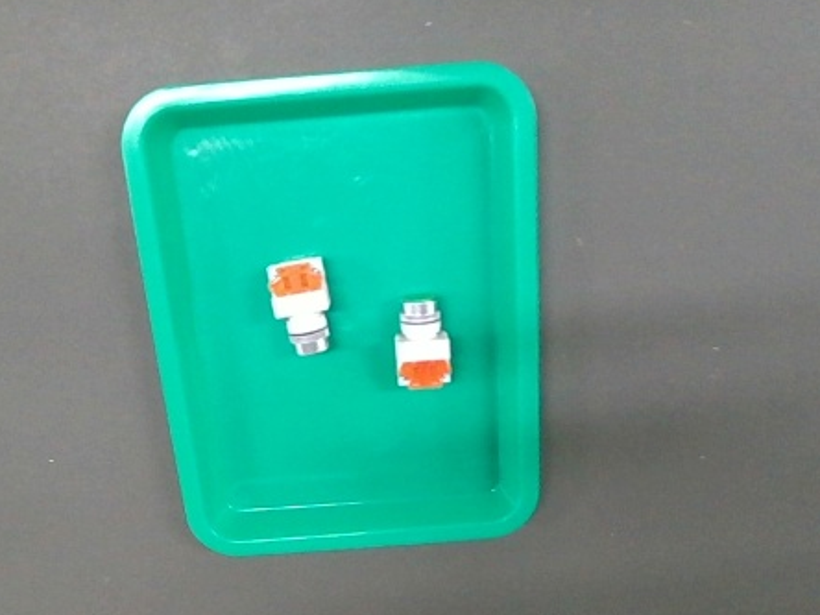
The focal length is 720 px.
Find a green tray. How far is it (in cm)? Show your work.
Location: (396, 176)
Opposite edges: (325, 77), (359, 545)
Size in pixels = sqrt((359 - 325)^2 + (545 - 77)^2) = 469 px
Actual size ≈ 32.9 cm
Distance = focal length * actual size / size in pixels = 720 * 32.9 / 469 = 50.5 cm
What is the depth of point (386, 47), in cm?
46.3
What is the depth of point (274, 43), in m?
0.462
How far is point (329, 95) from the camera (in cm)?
45.5
